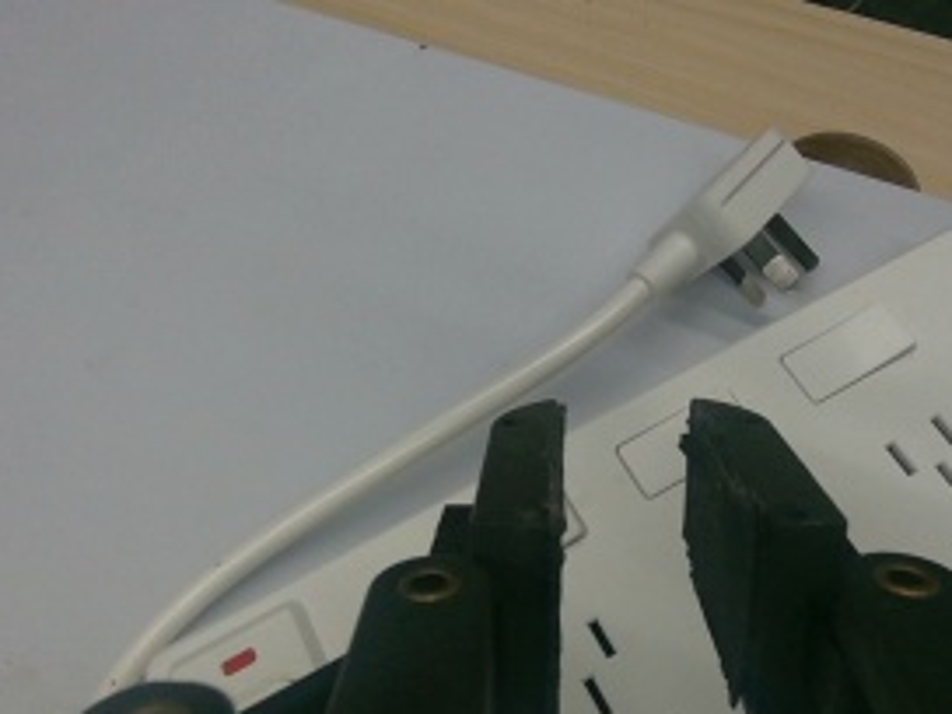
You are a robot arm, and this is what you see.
Query: If this photo were mirrored left to right, would the plug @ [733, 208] end up on the left half?
Result: yes
Query: Trimming one side off the image so that the plug is cut out, which side goes, the right or left?
Result: right
